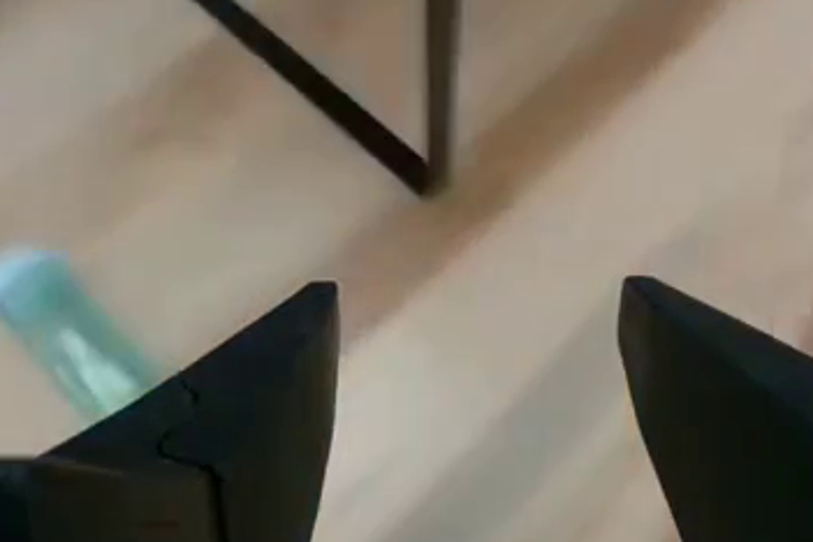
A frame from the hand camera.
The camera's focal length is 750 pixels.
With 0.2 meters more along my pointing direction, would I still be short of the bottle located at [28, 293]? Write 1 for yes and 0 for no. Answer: 0
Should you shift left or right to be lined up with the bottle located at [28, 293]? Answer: Easy: left.
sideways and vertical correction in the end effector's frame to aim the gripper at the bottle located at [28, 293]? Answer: Move the gripper 0.127 meters to the left and 0.054 meters down.
